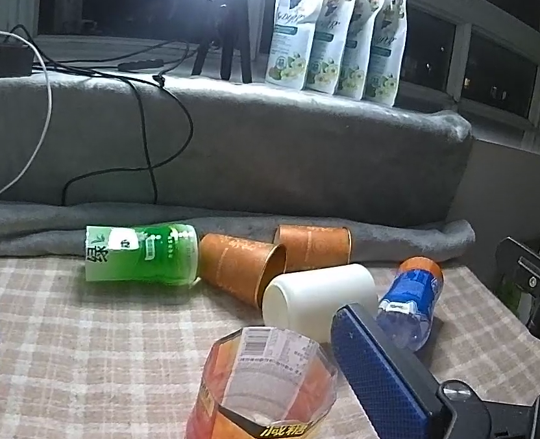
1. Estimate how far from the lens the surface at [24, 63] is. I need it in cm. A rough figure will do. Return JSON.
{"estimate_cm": 37}
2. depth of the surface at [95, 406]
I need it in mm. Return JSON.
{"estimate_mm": 263}
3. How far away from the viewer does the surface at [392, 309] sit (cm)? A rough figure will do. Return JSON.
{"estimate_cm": 37}
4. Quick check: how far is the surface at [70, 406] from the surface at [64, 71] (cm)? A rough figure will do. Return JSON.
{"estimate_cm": 37}
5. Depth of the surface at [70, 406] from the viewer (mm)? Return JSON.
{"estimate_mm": 253}
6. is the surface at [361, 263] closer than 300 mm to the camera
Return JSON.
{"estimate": false}
